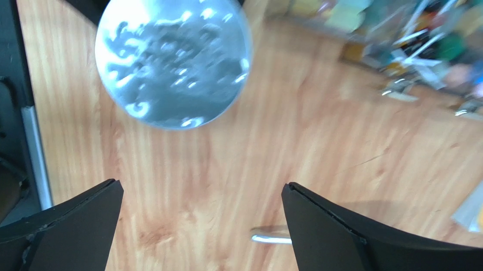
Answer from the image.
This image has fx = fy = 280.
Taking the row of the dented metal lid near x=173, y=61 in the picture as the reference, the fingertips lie below it.
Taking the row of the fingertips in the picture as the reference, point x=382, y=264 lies below it.
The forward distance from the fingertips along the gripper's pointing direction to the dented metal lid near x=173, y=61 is 55 mm.
